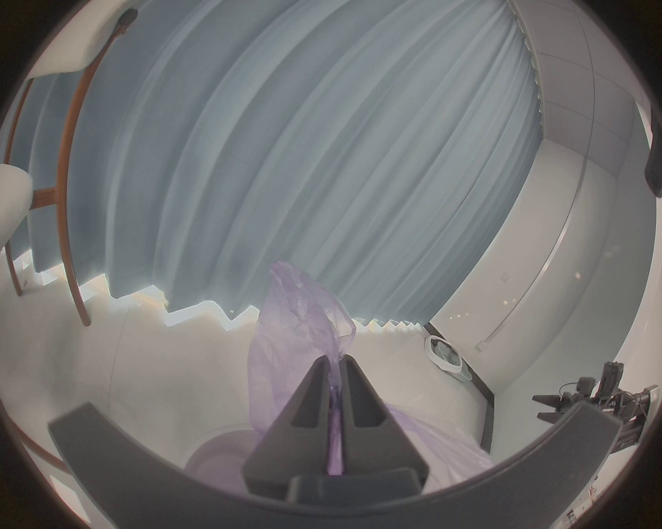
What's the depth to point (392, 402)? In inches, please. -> About 27.7in from the camera.
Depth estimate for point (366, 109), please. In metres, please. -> That's 0.424m.
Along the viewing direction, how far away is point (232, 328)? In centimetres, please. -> 61.5cm.
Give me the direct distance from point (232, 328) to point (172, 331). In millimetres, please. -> roughly 223mm
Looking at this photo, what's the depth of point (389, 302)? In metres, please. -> The depth is 0.995m.
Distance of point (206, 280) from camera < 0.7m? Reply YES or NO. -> YES
